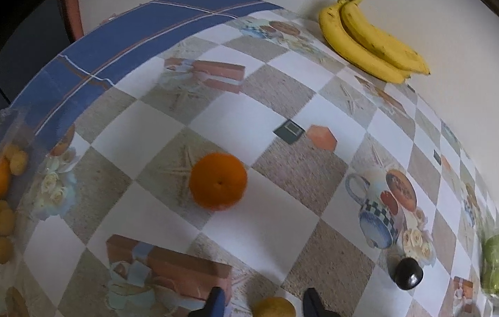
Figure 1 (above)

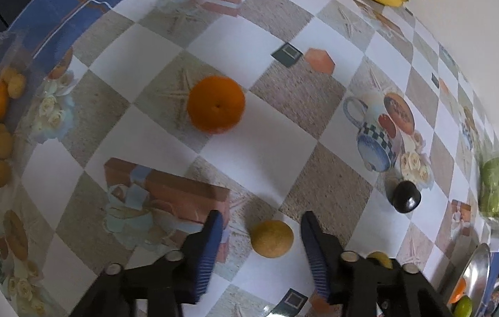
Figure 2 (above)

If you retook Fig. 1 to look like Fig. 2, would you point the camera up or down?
down

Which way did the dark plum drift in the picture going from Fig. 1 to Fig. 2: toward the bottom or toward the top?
toward the top

